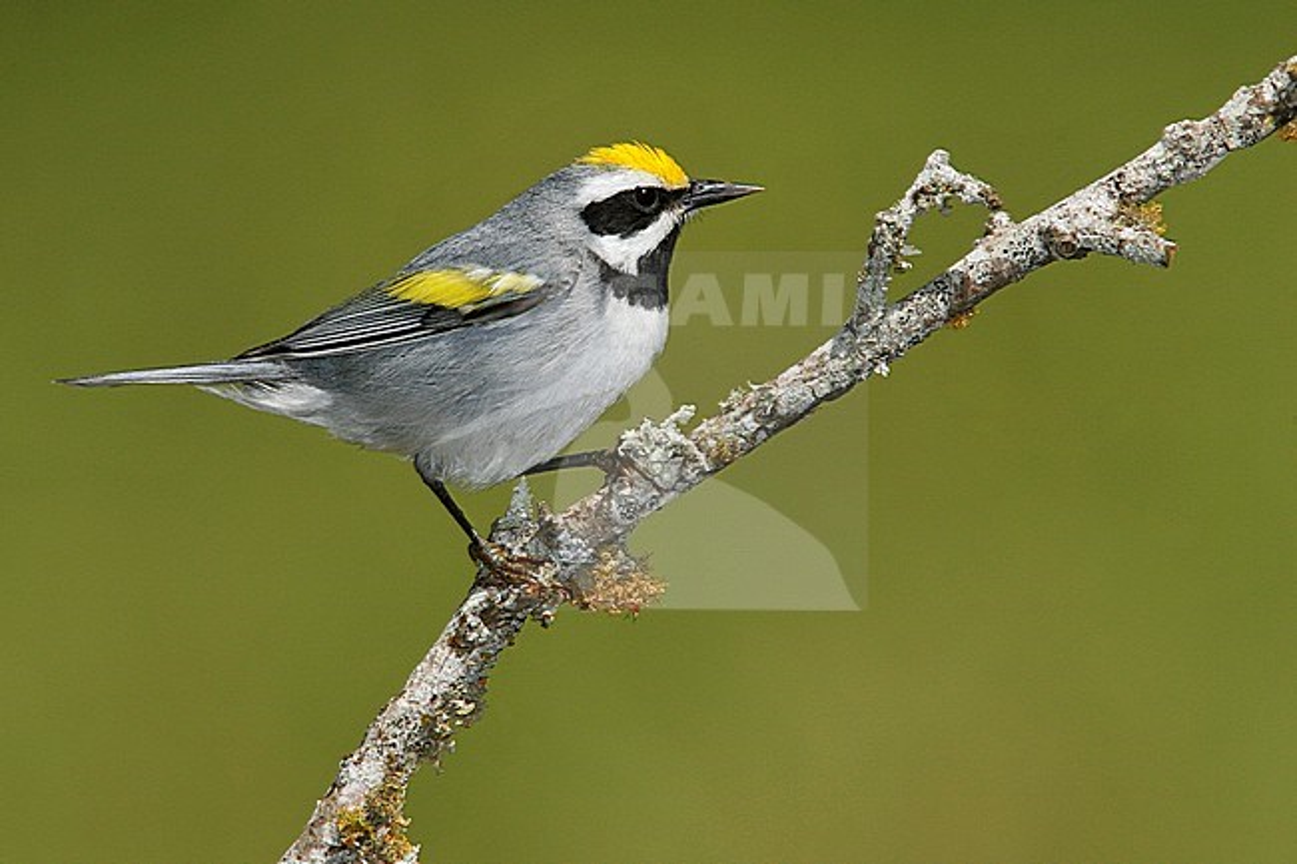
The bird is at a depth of 38 centimetres.
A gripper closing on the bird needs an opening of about 4 centimetres.
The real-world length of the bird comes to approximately 12 centimetres.
